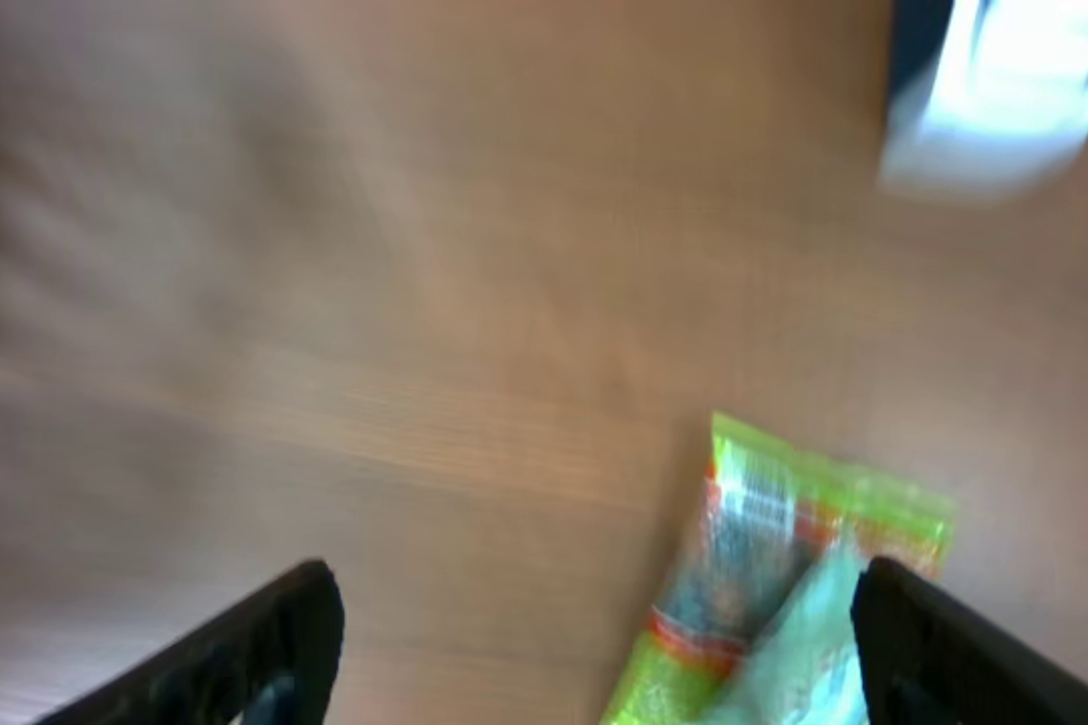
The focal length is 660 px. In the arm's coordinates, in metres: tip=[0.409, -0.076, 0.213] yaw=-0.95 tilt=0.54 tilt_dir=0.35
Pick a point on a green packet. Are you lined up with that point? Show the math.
Green packet: at (790, 500)
Spot straight below the gripper: (524, 460)
Error right in the picture ≈ 0.130 m
Error up in the picture ≈ -0.019 m
Picture right, in the arm's axes = (cos(yaw), sin(yaw)) = (cos(-0.95), sin(-0.95)) = (0.582, -0.813)
Picture up, in the arm's axes = (-sin(yaw), cos(yaw)) = (0.813, 0.582)
Move = error right × picture right + error up × picture up = 0.130 × (0.582, -0.813) + (-0.019) × (0.813, 0.582) = (0.060, -0.117) m
New position = tip + move = (0.409, -0.076) + (0.060, -0.117) = (0.469, -0.193) m
Length of the move = √(0.060² + (-0.117)²) = 0.131 m
Lined up (within 0.02 m)? 0.131 ≥ 0.02, so no
